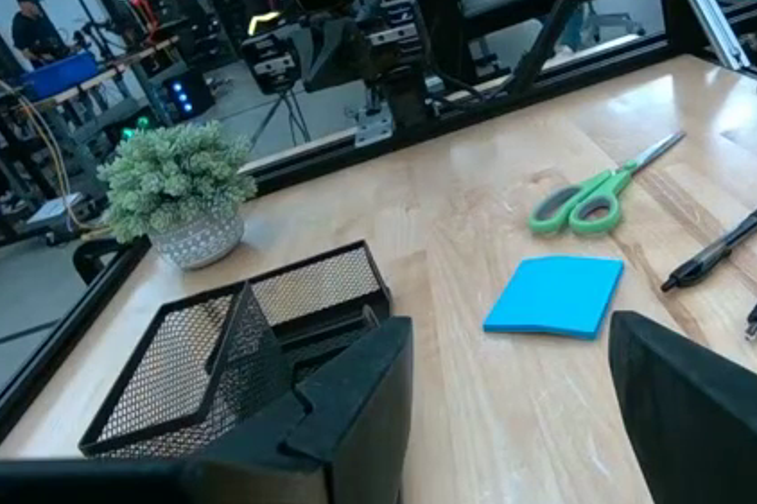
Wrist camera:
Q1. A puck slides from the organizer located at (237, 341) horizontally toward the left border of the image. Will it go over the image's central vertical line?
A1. no

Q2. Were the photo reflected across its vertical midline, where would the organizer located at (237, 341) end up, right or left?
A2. right

